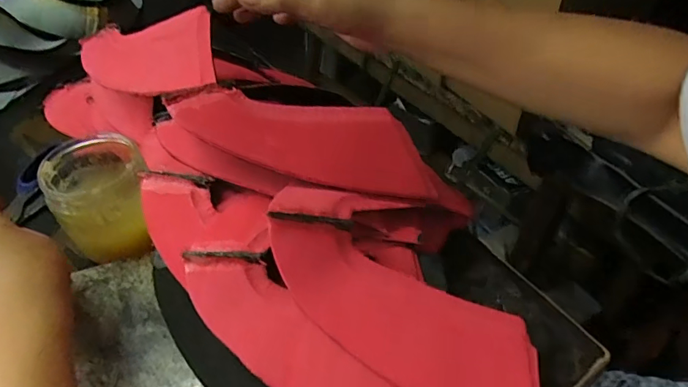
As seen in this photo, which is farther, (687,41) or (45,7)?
(45,7)

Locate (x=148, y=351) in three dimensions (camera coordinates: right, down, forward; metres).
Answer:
(-0.129, 0.104, 0.312)

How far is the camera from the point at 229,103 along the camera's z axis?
310 millimetres

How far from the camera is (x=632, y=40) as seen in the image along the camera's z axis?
1.094ft

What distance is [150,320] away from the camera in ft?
1.075

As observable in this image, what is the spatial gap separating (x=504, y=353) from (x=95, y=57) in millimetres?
401

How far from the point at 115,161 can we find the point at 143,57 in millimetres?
92

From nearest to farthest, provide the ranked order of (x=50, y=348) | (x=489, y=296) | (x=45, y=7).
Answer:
(x=50, y=348), (x=489, y=296), (x=45, y=7)

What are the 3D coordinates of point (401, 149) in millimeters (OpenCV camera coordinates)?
(42, -32, 346)

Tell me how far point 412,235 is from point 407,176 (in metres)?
0.042

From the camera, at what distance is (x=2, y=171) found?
18.91 inches

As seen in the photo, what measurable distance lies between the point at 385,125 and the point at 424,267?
0.345 ft

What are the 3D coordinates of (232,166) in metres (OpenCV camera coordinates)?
(-0.072, -0.017, 0.304)

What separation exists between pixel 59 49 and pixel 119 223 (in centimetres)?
38.1

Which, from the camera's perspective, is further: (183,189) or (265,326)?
(183,189)

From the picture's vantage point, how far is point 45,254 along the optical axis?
288 mm

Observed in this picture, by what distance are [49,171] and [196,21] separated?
159 millimetres

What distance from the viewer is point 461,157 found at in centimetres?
111.2

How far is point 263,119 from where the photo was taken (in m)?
0.314

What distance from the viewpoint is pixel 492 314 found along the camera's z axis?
0.296 metres

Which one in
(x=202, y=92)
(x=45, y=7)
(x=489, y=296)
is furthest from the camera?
(x=45, y=7)

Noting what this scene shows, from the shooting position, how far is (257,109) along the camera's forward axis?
316mm
